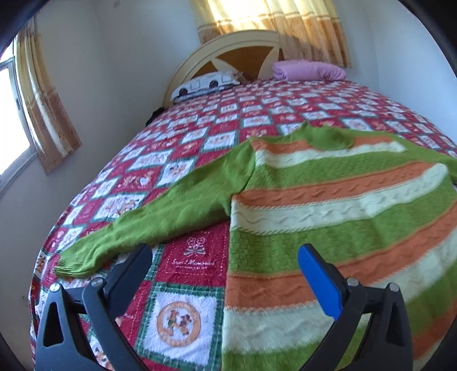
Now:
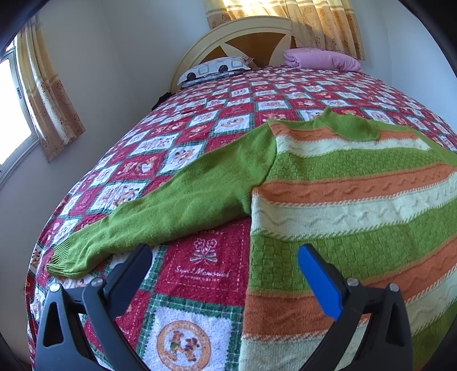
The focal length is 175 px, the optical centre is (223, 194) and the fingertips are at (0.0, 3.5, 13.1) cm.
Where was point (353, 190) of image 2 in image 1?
[320, 193]
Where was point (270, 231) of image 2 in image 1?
[246, 228]
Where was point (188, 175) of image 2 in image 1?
[181, 187]
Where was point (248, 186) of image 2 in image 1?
[229, 194]
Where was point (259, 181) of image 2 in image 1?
[239, 190]
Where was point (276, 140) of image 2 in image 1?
[255, 154]
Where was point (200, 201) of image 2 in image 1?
[191, 208]
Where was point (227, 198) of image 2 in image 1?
[212, 204]
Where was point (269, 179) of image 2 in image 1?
[247, 187]
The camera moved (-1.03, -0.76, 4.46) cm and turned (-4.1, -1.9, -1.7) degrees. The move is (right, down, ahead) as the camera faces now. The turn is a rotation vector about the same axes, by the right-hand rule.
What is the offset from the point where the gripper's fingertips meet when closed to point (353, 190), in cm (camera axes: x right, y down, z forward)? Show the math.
In image 1: (320, 193)
Lens distortion: too large to triangulate
Estimated depth ≈ 15.3 cm
Right of the camera ≈ 14.2 cm
Down from the camera ≈ -0.5 cm
Offset = (right, down, depth) - fingertips = (14.2, -0.5, 15.3) - (0.0, 3.5, 13.1) = (14.2, -4.0, 2.2) cm
If I closed now, would that point be between the fingertips? no
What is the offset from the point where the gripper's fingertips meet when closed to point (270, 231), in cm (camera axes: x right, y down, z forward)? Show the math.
In image 1: (246, 228)
Lens distortion: too large to triangulate
Estimated depth ≈ 14.1 cm
Right of the camera ≈ 4.0 cm
Down from the camera ≈ 3.1 cm
Offset = (right, down, depth) - fingertips = (4.0, 3.1, 14.1) - (0.0, 3.5, 13.1) = (4.0, -0.4, 1.0) cm
If I closed now, would that point be between the fingertips? maybe
